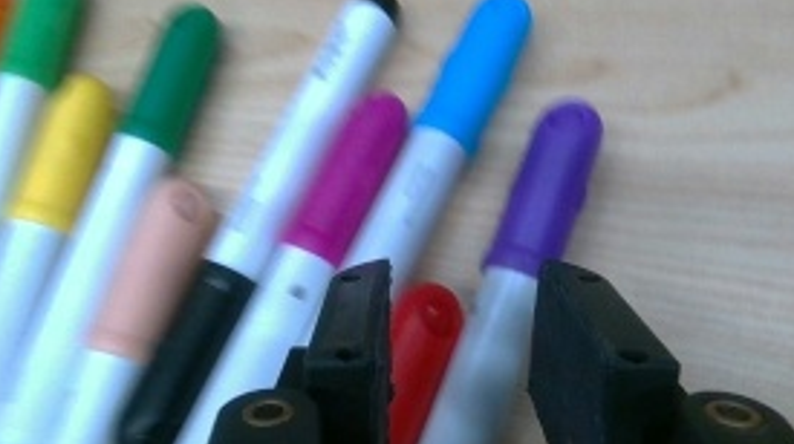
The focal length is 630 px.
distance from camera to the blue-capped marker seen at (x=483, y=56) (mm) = 154
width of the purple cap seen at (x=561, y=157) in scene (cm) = 1.5
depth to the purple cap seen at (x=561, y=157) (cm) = 14.2
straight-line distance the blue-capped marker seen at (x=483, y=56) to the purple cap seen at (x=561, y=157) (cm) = 3.4
